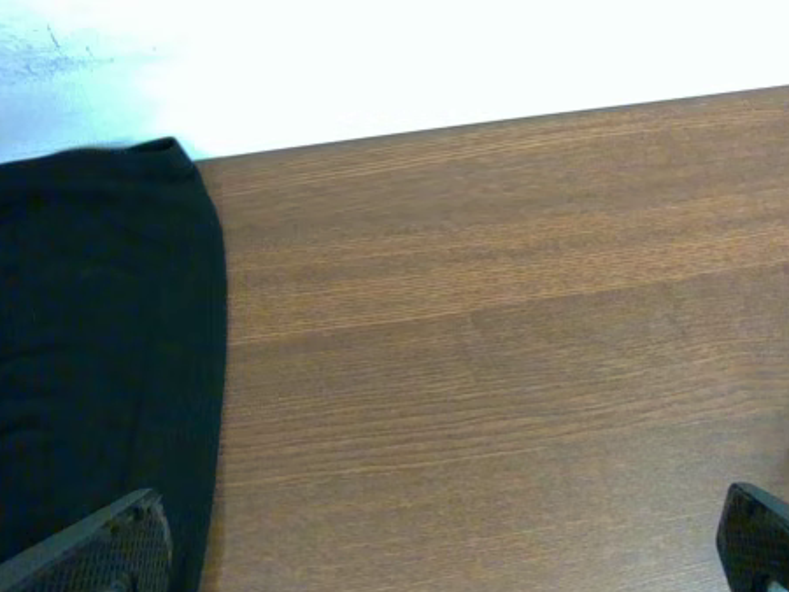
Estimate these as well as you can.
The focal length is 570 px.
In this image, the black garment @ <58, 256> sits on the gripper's left.
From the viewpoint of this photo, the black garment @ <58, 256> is 40.9 cm away.
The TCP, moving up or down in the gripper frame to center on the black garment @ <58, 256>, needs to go 6.9 cm down.
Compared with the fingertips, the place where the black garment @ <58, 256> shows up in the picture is higher.
